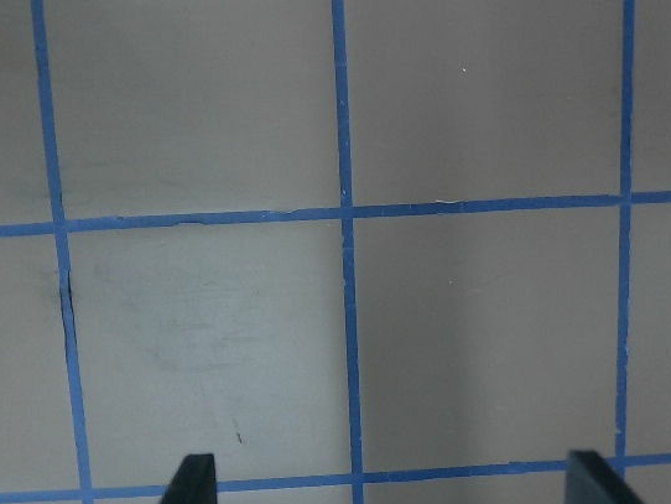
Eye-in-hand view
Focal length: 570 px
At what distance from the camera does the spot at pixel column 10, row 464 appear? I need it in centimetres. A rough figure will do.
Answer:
51 cm
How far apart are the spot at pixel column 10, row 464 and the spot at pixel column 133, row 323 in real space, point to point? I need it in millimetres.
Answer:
169 mm
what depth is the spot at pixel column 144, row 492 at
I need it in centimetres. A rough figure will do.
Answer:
51 cm
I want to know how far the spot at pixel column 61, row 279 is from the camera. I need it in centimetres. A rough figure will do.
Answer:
49 cm
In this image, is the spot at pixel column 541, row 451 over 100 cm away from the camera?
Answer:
No
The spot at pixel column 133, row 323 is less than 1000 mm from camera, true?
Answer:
Yes
